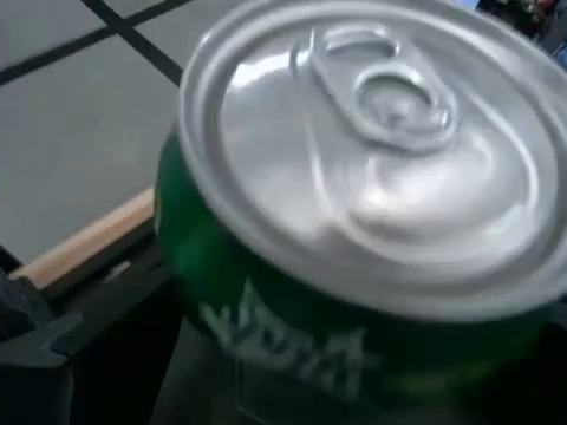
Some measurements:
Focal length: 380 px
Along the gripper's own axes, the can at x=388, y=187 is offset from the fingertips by 0.8 centimeters to the right, 3.7 centimeters up and 3.4 centimeters back.
